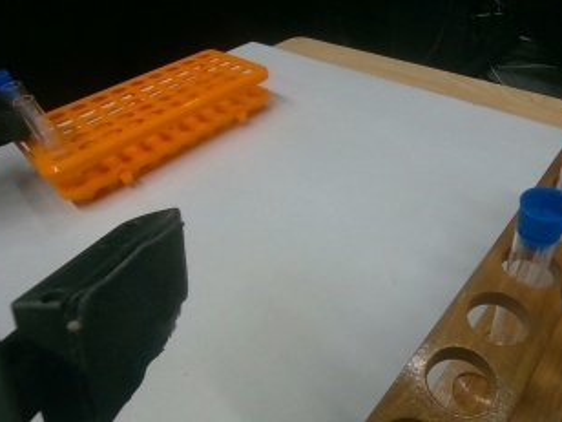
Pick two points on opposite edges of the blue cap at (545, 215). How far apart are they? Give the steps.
True size ≈ 2.0 cm
Edges: (541, 246), (549, 188)
Apparent size = √((549 − 541)² + (246 − 188)²) = 59 px
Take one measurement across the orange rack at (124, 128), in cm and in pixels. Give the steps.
True size ≈ 23.7 cm
Edges: (37, 169), (268, 72)
Apparent size = √((268 − 37)² + (169 − 72)²) = 251 px
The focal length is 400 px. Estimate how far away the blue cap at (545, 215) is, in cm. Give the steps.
Distance = focal length × true size / apparent size = 400 × 2.0 / 59 = 13.6 cm
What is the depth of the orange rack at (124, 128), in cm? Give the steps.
Distance = focal length × true size / apparent size = 400 × 23.7 / 251 = 37.8 cm
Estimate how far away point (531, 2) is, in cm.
179.0
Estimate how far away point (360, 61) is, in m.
0.60
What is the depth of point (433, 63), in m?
1.58
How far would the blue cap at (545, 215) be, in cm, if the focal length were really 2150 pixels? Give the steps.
Distance = focal length × true size / apparent size = 2150 × 2.0 / 59 = 72.9 cm
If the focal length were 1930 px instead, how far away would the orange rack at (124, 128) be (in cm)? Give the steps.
Distance = focal length × true size / apparent size = 1930 × 23.7 / 251 = 182.2 cm
